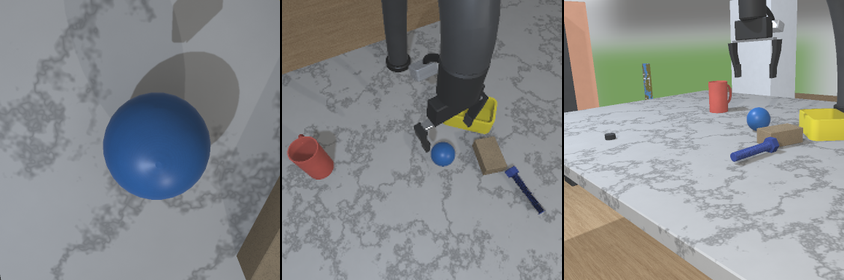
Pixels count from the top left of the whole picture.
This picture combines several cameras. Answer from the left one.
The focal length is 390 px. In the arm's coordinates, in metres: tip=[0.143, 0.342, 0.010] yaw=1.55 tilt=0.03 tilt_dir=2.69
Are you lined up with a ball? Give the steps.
Ball: at (156, 146)
Where the gripper would land: (146, 175)
Gap right in the picture ≈ 0.006 m
Gap up in the picture ≈ 0.017 m
Picture right, in the arm's axes = (cos(yaw), sin(yaw)) = (cos(1.55), sin(1.55)) = (0.021, 1.000)
Picture up, in the arm's axes = (-sin(yaw), cos(yaw)) = (-1.000, 0.021)
Move = gap right · picture right + gap up · picture up = 0.006 · (0.021, 1.000) + 0.017 · (-1.000, 0.021) = (-0.017, 0.006) m
Target = tip + move = (0.143, 0.342) + (-0.017, 0.006) = (0.126, 0.348) m
Length of the move = √((-0.017)² + 0.006²) = 0.018 m
Lined up (within 0.02 m)? 0.018 < 0.02, so yes
